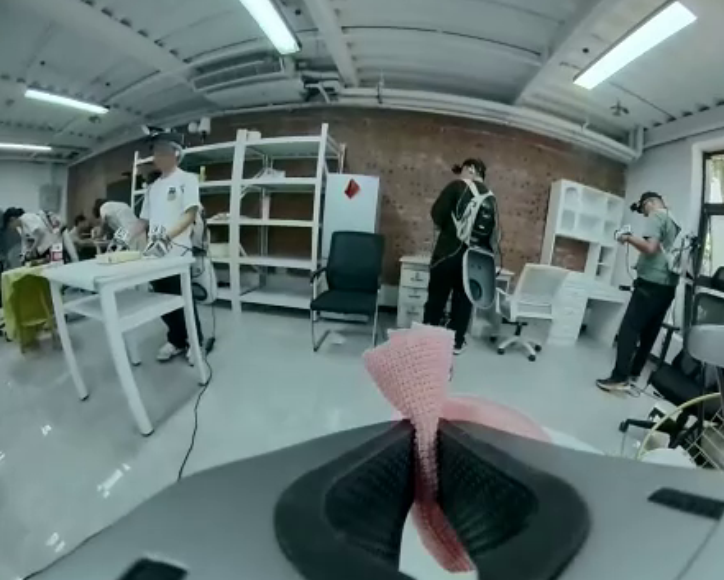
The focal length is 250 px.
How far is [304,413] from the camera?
4.236 ft

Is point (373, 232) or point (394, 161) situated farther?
point (394, 161)

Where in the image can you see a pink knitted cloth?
[422,373]

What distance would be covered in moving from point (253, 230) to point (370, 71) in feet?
7.544

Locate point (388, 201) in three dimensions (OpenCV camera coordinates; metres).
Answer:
(0.274, -1.011, 2.746)

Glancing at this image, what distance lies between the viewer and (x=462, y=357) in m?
1.902

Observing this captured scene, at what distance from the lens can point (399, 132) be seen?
2.569 meters

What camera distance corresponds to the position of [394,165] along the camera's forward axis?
265.4 cm

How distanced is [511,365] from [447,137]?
252.0 centimetres

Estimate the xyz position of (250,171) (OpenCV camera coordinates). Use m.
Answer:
(-1.453, -1.472, 2.996)

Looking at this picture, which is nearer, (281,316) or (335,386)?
(335,386)

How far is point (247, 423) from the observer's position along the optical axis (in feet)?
3.893

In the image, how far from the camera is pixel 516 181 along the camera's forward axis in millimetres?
2374

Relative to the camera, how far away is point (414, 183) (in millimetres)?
2649

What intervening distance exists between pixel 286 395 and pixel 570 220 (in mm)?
3196

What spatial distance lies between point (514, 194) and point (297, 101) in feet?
9.201

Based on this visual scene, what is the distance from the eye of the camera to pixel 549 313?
173.0 cm

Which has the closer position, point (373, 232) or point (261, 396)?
point (261, 396)
